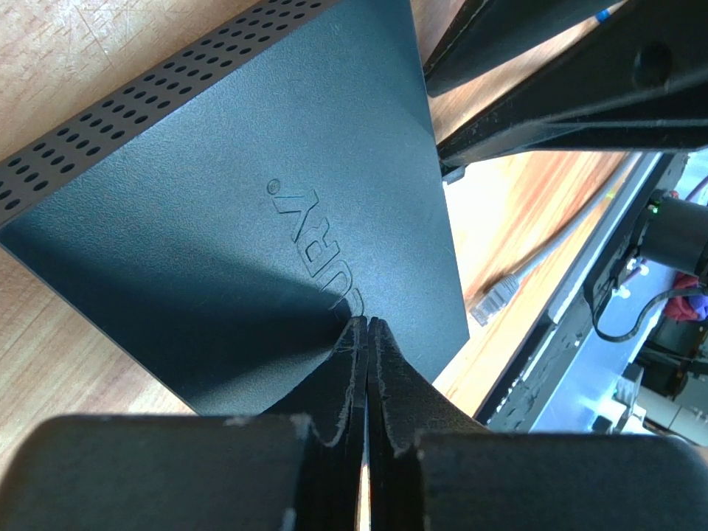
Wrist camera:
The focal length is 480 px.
Operator: Is the surface at column 169, row 213 more distant from the camera than 4 centimetres? Answer yes or no.
Robot: yes
Operator: what is distance of the surface at column 438, row 490 to the camera
No need to be exact. Reply in plain English.
Robot: Close to 3 centimetres.
Operator: i need the depth for the surface at column 500, row 175
No need to be exact. Reply in plain English.
Robot: It's 23 centimetres away.
Operator: Please report the distance between the lens and the surface at column 149, row 306. No need to be exact. Reply in plain English.
Robot: Depth: 10 centimetres.
Operator: Estimate the distance from the camera to the surface at column 284, row 163. No need to be exact. Reply in plain English.
Robot: The depth is 11 centimetres.
Operator: If I'm looking through this camera, how far away is the surface at column 224, row 55? No need to be exact. Reply in plain English.
Robot: Roughly 10 centimetres from the viewpoint.
Operator: What is the distance between the camera and the surface at column 119, row 125? No need to be exact. Reply in plain English.
Robot: Roughly 9 centimetres.
Operator: distance the surface at column 224, row 55 and the surface at column 169, row 213
No need to be exact. Reply in plain English.
Robot: Around 3 centimetres.
